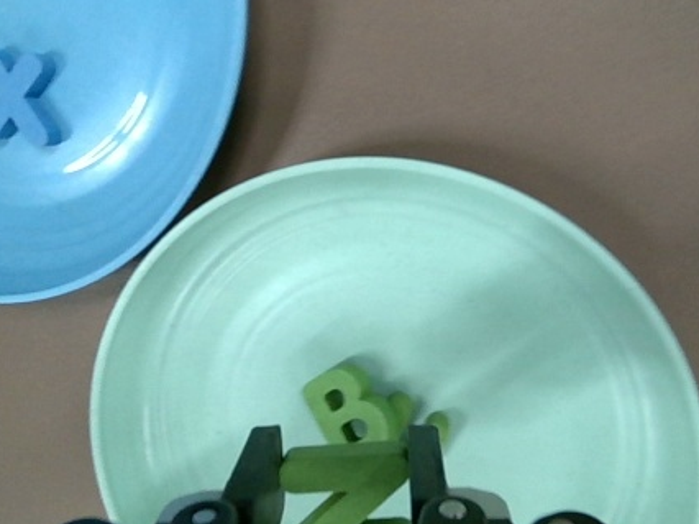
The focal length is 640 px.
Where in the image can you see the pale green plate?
[547, 306]

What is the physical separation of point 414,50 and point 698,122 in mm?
90

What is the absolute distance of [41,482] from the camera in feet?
0.90

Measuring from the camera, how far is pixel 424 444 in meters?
0.14

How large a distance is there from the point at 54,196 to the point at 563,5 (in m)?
0.19

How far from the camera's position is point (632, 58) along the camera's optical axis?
7.25 inches

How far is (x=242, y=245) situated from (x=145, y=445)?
8.6 centimetres

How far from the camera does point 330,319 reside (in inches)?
8.78

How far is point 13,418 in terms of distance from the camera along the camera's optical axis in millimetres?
271

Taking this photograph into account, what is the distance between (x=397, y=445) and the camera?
0.515 ft

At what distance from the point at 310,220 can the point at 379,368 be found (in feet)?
0.19

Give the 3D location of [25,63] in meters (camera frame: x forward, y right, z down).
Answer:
(0.218, -0.111, -0.068)

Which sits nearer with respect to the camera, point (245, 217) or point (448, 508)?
point (448, 508)

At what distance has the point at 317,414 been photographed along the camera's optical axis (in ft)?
0.71

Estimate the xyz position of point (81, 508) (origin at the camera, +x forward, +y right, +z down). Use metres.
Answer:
(0.273, -0.110, 0.101)

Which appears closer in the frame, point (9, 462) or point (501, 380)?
point (501, 380)

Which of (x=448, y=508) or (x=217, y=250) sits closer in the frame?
(x=448, y=508)

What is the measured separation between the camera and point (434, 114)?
20.2 centimetres
